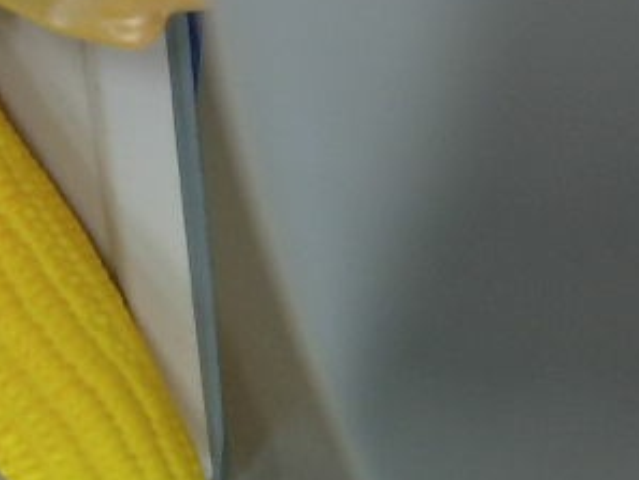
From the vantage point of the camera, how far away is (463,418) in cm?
18.3

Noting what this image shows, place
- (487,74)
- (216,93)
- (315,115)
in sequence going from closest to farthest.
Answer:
(487,74) < (315,115) < (216,93)

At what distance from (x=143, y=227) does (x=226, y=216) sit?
0.025 metres

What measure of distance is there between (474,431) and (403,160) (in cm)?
5.1

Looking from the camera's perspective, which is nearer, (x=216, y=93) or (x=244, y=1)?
(x=244, y=1)

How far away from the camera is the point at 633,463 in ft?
0.582

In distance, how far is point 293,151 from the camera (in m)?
0.198

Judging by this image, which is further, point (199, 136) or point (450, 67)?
point (199, 136)

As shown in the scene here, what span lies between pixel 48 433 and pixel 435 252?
0.097 meters

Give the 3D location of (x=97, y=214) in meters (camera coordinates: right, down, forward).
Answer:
(-0.054, -0.007, 0.248)

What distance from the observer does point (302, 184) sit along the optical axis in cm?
19.9

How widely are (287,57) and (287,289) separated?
56 mm

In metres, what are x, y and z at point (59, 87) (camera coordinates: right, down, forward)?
(-0.064, -0.037, 0.246)

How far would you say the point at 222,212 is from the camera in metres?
0.231

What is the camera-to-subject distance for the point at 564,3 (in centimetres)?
16.2

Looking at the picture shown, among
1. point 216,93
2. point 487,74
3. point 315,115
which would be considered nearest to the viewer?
point 487,74

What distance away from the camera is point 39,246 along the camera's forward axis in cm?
23.1

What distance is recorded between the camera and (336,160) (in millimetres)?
193

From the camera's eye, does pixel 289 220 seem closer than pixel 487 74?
No

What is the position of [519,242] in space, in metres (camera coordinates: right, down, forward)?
(0.036, 0.000, 0.178)

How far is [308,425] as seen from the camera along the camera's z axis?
0.243m

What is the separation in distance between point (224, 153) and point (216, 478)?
0.322 ft

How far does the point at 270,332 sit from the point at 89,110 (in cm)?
6.9
